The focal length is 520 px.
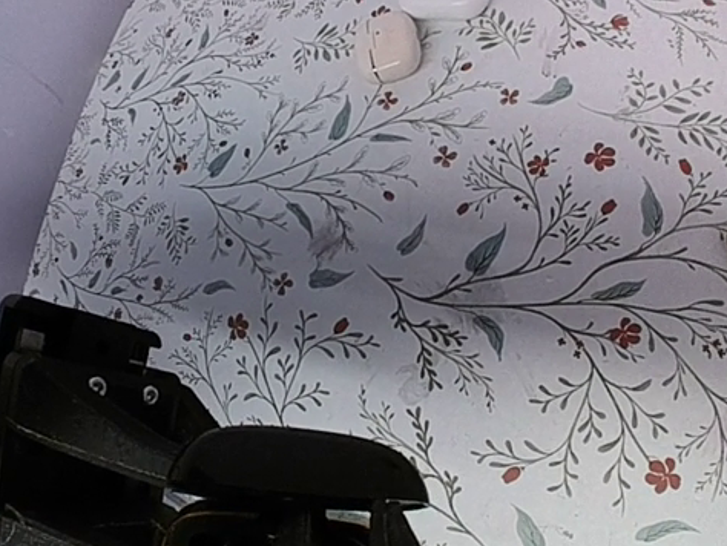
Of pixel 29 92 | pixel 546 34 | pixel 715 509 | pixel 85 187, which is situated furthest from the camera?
pixel 29 92

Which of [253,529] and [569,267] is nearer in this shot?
[253,529]

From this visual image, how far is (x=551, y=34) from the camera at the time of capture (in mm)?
290

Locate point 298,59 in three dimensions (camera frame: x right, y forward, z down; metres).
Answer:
(-0.050, 0.386, -0.168)

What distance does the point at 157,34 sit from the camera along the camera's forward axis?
0.51 metres

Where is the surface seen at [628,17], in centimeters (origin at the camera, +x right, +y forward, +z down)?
(16.5, 26.8, -15.5)

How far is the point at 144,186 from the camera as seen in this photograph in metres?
0.44

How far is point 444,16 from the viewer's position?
1.048 ft

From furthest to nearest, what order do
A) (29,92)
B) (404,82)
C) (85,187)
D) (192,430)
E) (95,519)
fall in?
(29,92), (85,187), (404,82), (192,430), (95,519)

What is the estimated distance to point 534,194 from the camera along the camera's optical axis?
27.7 centimetres

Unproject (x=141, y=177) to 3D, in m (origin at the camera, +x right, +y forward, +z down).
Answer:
(-0.204, 0.448, -0.088)

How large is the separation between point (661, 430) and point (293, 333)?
22.3 centimetres

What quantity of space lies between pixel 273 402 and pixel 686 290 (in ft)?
0.82

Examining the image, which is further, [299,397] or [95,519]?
[299,397]

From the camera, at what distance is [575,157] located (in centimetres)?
26.9

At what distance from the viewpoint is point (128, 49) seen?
1.737 feet

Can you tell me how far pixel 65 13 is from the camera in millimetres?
557

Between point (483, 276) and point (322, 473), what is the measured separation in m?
0.21

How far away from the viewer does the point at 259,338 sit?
343 millimetres

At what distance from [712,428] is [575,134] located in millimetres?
173

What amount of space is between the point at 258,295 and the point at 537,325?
0.18 metres

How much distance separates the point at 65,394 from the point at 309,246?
0.23 m

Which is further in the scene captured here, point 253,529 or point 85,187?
point 85,187
